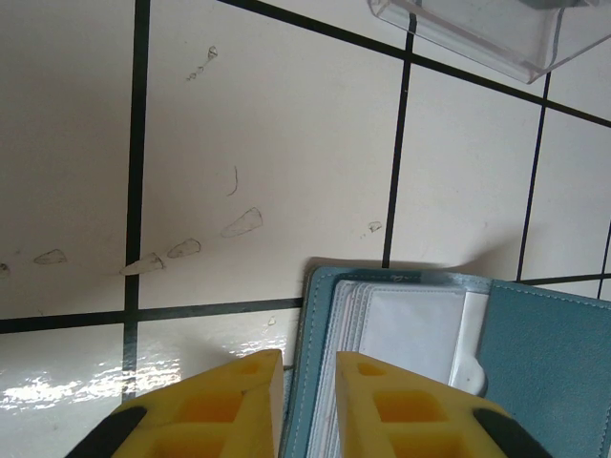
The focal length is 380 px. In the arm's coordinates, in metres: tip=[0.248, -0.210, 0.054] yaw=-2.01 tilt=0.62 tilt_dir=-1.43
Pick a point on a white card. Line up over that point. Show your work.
White card: at (415, 320)
Going straight down, the gripper lands at: (241, 313)
Error right in the picture ≈ 0.069 m
Error up in the picture ≈ -0.012 m
Picture right, in the arm's axes = (cos(yaw), sin(yaw)) = (cos(-2.01), sin(-2.01)) = (-0.425, -0.905)
Picture up, in the arm's axes = (-sin(yaw), cos(yaw)) = (0.905, -0.425)
Move = error right · picture right + error up · picture up = 0.069 · (-0.425, -0.905) + (-0.012) · (0.905, -0.425) = (-0.040, -0.057) m
New position = tip + move = (0.248, -0.210) + (-0.040, -0.057) = (0.208, -0.267) m
Length of the move = √((-0.040)² + (-0.057)²) = 0.070 m
Lined up to begin with (within 0.02 m)? 0.070 ≥ 0.02, so no
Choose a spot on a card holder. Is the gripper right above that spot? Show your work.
Card holder: at (544, 373)
Going straight down, the gripper lands at: (241, 313)
Error right in the picture ≈ 0.126 m
Error up in the picture ≈ -0.040 m
Picture right, in the arm's axes = (cos(yaw), sin(yaw)) = (cos(-2.01), sin(-2.01)) = (-0.425, -0.905)
Picture up, in the arm's axes = (-sin(yaw), cos(yaw)) = (0.905, -0.425)
Move = error right · picture right + error up · picture up = 0.126 · (-0.425, -0.905) + (-0.040) · (0.905, -0.425) = (-0.090, -0.097) m
New position = tip + move = (0.248, -0.210) + (-0.090, -0.097) = (0.158, -0.307) m
Length of the move = √((-0.090)² + (-0.097)²) = 0.132 m
Lined up (within 0.02 m)? 0.132 ≥ 0.02, so no
